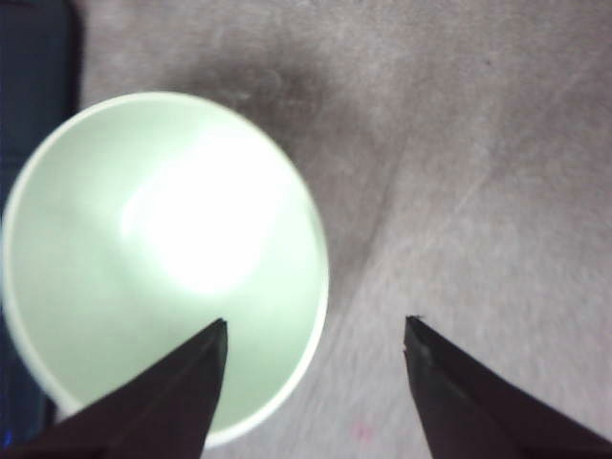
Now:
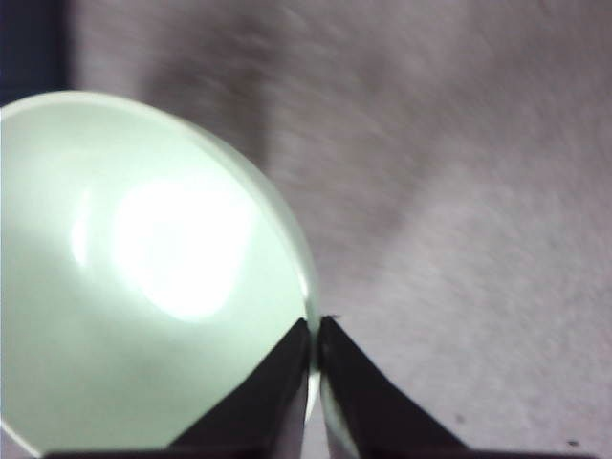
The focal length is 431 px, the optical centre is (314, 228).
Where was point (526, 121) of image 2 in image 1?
[477, 157]
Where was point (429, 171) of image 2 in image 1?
[393, 204]
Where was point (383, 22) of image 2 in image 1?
[345, 74]
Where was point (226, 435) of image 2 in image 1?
on the gripper
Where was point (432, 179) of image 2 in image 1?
[396, 211]
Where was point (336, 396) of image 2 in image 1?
on the gripper
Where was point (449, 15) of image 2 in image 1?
[402, 67]
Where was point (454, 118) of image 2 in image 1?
[413, 155]
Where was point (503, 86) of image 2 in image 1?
[454, 126]
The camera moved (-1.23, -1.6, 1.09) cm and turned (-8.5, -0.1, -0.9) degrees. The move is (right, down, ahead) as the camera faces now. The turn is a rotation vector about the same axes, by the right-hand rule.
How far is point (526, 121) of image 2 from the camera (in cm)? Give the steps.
In image 1: (477, 157)
Lens distortion: small
Corrected for the turn = (477, 157) rotated by (8.5, 0.1, 0.9) degrees = (485, 92)
Disparity in x = 485 - 526 = -41 px
Pixels from centre = 485 - 314 = 171 px
Depth = (focal length * move right - pixels from centre * move ahead) / disparity = (431 * (-1.23) - 171 * 1.09) / (-41) = (-530.13 - 186.39) / (-41) = -716.52 / (-41) = 17.5 cm
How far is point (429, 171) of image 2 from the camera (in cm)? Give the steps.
In image 1: (393, 204)
Lens distortion: small
Corrected for the turn = (393, 204) rotated by (8.5, 0.1, 0.9) degrees = (396, 140)
Disparity in x = 396 - 429 = -33 px
Pixels from centre = 396 - 314 = 82 px
Depth = (focal length * move right - pixels from centre * move ahead) / disparity = (431 * (-1.23) - 82 * 1.09) / (-33) = (-530.13 - 89.38) / (-33) = -619.51 / (-33) = 18.8 cm
